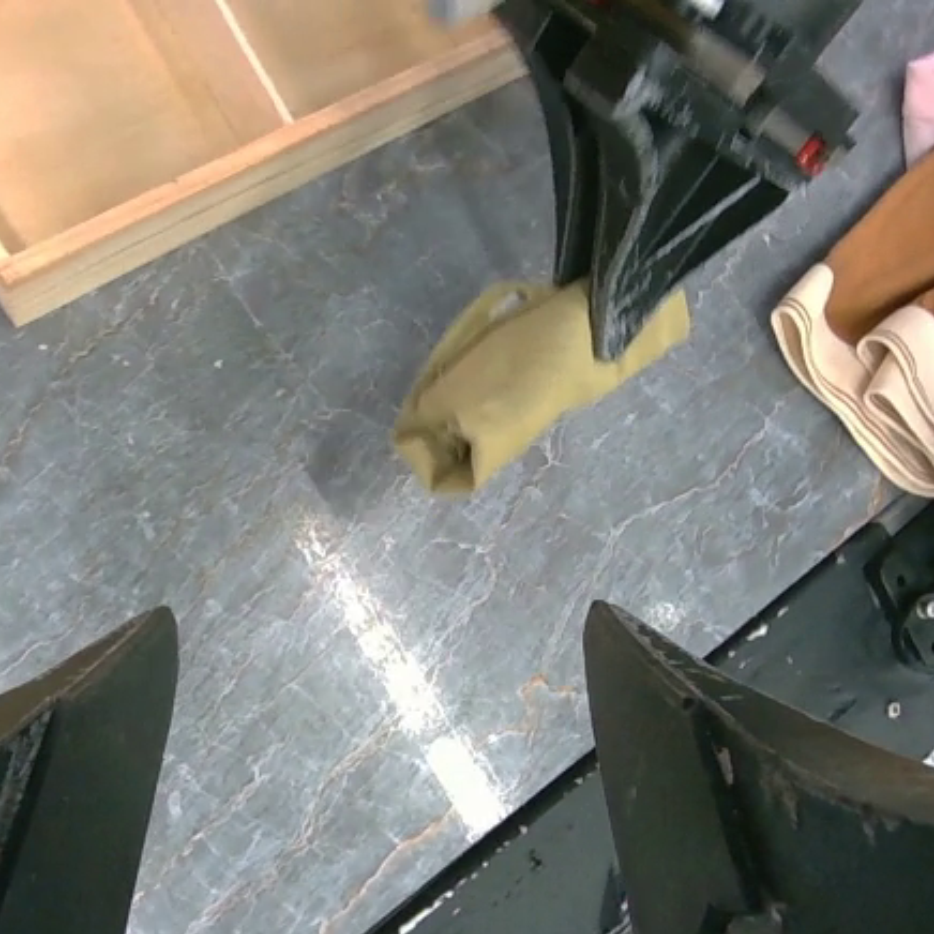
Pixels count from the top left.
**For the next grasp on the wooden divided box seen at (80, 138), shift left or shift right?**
left

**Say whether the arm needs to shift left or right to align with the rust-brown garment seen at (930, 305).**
right

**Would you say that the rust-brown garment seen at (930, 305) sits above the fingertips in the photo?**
yes

